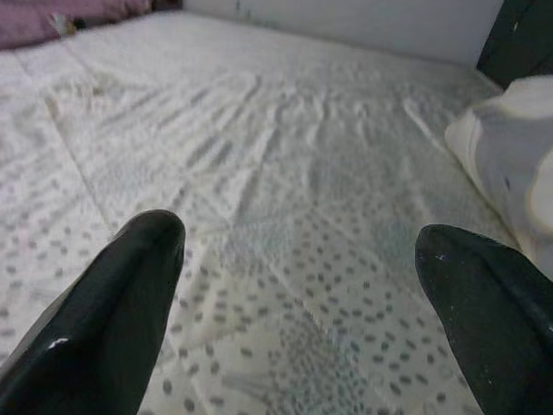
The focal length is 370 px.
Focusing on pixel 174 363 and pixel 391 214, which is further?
pixel 391 214

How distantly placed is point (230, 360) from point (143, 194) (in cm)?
20.7

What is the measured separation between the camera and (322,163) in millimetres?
498

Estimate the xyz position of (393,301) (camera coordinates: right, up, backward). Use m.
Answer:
(0.099, -0.079, -0.310)

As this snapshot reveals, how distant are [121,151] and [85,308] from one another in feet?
1.386

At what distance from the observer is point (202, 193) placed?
396 mm

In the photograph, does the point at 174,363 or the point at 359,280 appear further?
the point at 359,280

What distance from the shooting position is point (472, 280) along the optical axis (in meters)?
0.077

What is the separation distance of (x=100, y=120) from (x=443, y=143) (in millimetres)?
554

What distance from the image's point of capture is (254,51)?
970mm

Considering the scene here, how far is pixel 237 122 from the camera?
1.873ft

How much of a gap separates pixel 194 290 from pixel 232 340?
54mm

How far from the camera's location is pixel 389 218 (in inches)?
16.30

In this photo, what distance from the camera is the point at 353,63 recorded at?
103.3 centimetres

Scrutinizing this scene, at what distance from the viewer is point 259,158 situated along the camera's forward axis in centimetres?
48.2

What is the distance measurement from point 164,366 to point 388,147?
18.63 inches

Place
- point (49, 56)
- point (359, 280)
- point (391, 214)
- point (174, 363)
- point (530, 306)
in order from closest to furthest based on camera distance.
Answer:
1. point (530, 306)
2. point (174, 363)
3. point (359, 280)
4. point (391, 214)
5. point (49, 56)

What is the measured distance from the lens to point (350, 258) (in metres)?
0.346

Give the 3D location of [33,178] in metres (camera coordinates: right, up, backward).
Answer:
(-0.247, 0.030, -0.373)

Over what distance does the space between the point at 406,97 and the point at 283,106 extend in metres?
0.338

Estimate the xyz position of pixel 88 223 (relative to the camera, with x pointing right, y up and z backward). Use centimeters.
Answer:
(-16.9, -1.5, -33.0)

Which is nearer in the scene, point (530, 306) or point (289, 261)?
point (530, 306)

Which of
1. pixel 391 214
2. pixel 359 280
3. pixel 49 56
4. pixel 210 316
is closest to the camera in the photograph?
pixel 210 316
